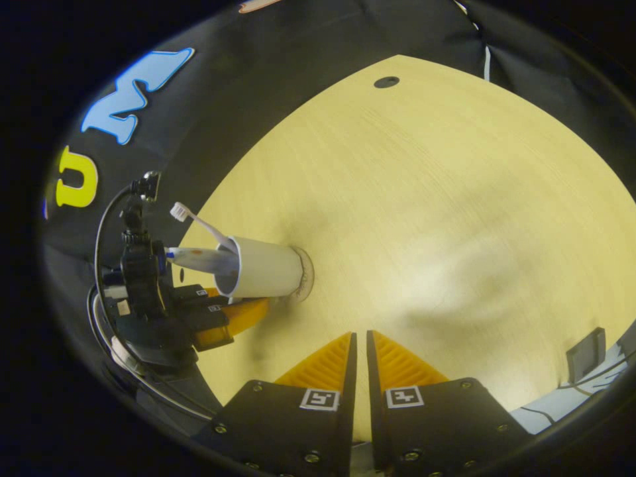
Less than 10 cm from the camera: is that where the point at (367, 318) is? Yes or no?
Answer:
No.
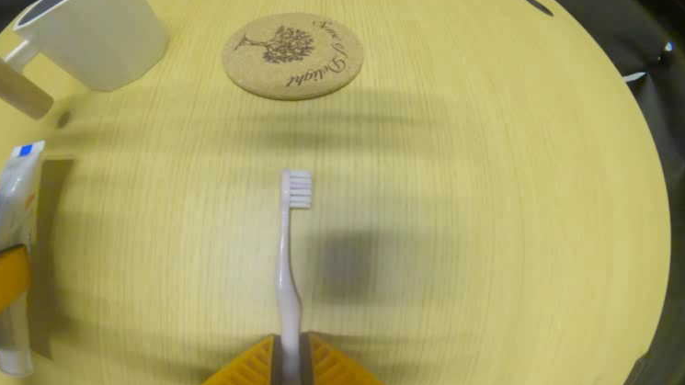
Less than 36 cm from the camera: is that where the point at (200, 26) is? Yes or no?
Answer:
Yes.
